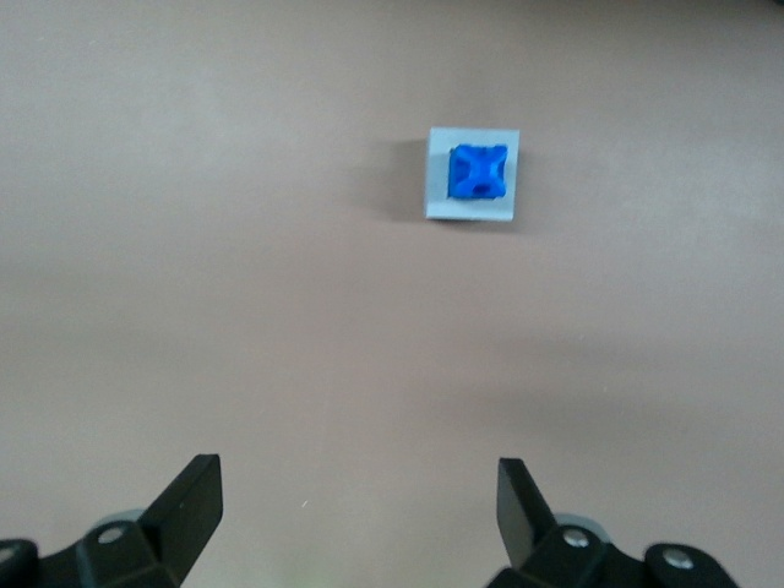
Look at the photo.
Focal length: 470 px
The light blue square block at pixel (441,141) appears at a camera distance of 48.6 cm.
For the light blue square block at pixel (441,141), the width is 9.4 cm.
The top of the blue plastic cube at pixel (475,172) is 10.2 cm above the table.
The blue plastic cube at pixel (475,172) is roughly 5.3 cm across.
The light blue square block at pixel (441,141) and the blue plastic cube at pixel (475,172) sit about 5.2 cm from each other.
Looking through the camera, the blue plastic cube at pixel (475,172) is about 46.8 cm away.
